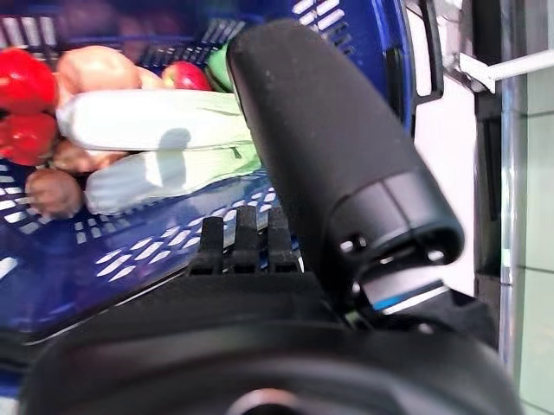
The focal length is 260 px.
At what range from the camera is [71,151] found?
29.1 cm

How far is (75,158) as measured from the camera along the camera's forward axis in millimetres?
292

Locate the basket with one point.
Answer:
(131,267)

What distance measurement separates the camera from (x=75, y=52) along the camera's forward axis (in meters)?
0.270

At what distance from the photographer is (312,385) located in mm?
44

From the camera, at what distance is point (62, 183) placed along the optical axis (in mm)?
280

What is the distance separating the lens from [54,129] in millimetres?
282
